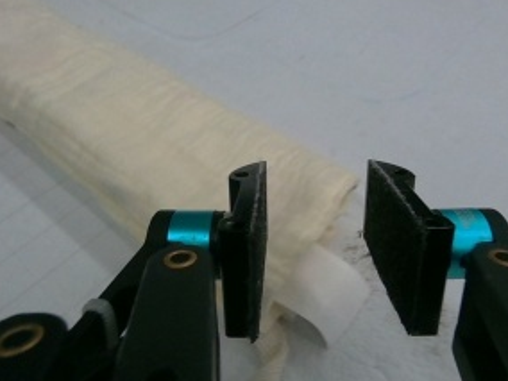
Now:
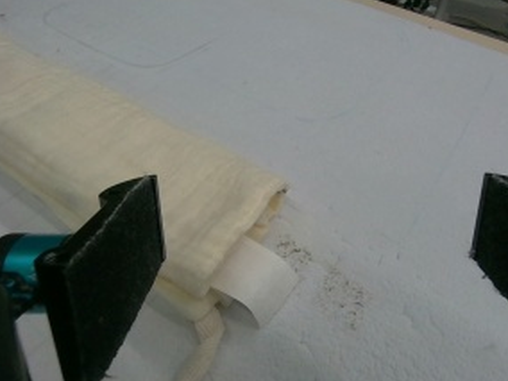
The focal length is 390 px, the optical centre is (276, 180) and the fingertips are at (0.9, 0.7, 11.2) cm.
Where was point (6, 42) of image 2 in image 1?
[48, 13]
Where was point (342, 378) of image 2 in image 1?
out of view
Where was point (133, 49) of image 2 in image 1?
[179, 19]
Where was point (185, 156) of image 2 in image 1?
[241, 145]
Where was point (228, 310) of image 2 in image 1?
[292, 326]
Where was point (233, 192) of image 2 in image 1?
[298, 190]
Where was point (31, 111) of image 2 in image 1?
[74, 92]
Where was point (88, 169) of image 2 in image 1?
[135, 159]
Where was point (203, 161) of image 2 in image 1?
[261, 152]
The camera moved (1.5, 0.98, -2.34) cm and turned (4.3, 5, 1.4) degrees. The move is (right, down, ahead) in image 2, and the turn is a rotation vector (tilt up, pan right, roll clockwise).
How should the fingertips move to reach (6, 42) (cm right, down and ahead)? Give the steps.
Match in image 1: (48, 13)
Lens distortion: small
Corrected for the turn = (48, 13) rotated by (-4.3, -5, -1.4) degrees = (4, 44)
Parallax in x = 4 - 6 = -2 px, too small to triangulate
Depth ≈ 25.3 cm
Right of the camera ≈ -17.8 cm
Down from the camera ≈ -9.1 cm
Offset = (right, down, depth) - fingertips = (-17.8, -9.1, 25.3) - (0.9, 0.7, 11.2) = (-18.7, -9.8, 14.1) cm
Would closing now pinch that exact spot? no
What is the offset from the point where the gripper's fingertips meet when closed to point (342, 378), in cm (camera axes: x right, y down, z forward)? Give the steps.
Match in image 1: out of view, so can't triangulate
Depth ≈ 14.9 cm
Right of the camera = (x - centre x) * depth / focal length = (342 - 276) * 14.9 / 390 = 2.5 cm
Down from the camera = (y - centre y) * depth / focal length = (378 - 180) * 14.9 / 390 = 7.6 cm
Offset = (right, down, depth) - fingertips = (2.5, 7.6, 14.9) - (0.9, 0.7, 11.2) = (1.6, 6.9, 3.7) cm
Would closing now pinch that exact spot? no
